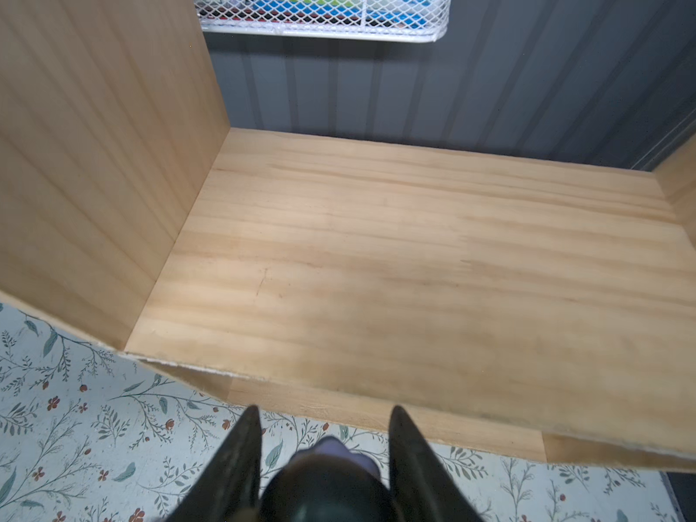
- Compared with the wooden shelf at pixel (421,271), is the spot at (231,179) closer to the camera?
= No
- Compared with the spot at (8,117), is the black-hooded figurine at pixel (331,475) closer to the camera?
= Yes
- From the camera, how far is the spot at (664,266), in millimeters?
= 221
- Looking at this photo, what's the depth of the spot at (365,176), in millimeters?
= 247
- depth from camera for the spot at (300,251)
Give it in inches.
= 8.2
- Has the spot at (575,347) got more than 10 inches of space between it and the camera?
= No
